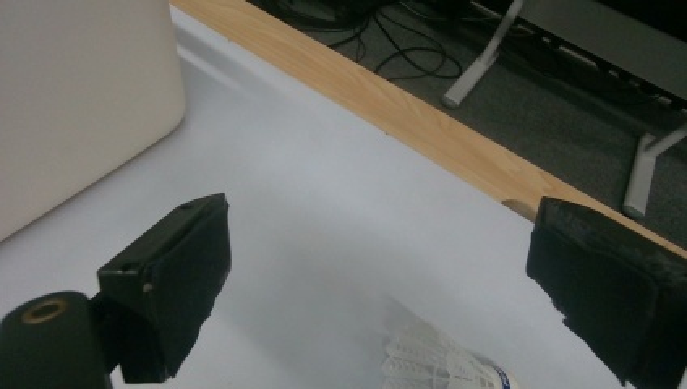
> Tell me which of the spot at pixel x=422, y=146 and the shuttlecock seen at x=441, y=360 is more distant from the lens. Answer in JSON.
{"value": "spot at pixel x=422, y=146"}
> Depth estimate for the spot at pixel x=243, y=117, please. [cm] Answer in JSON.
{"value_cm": 31.9}
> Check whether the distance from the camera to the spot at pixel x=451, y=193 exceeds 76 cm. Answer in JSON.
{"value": false}
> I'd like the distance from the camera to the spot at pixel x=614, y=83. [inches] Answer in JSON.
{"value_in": 65.6}
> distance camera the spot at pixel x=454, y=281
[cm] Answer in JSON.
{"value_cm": 27.0}
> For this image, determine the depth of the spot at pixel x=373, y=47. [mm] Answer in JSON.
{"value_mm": 1507}
